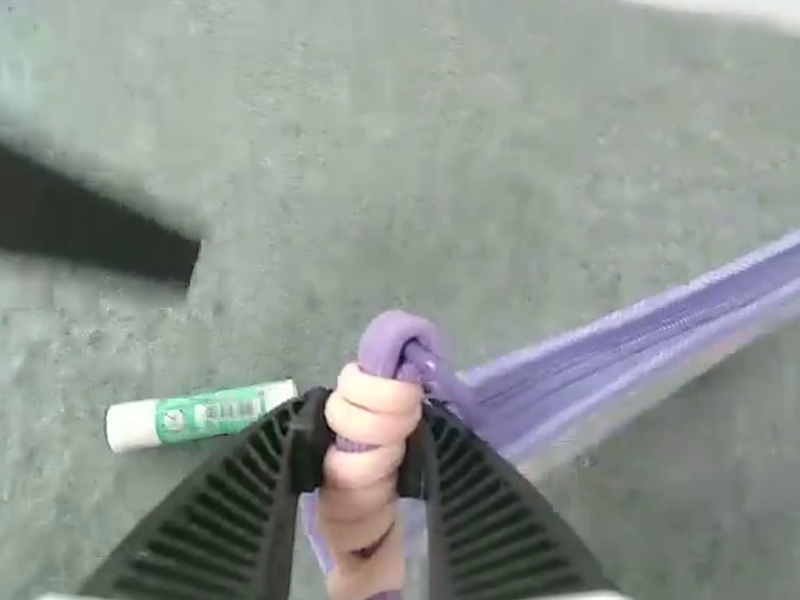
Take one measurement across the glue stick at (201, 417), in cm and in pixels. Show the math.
True span ≈ 1.9 cm
Opposite edges: (198, 393), (205, 437)
Span in pixels = √((205 - 198)² + (437 - 393)²) = 45 px
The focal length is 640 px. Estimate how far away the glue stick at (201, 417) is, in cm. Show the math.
Depth = focal length × true span / span in pixels = 640 × 1.9 / 45 = 27.0 cm
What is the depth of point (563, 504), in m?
0.273
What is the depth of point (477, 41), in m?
0.411
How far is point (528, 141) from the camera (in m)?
0.372
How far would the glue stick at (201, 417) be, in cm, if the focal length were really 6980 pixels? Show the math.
Depth = focal length × true span / span in pixels = 6980 × 1.9 / 45 = 294.7 cm
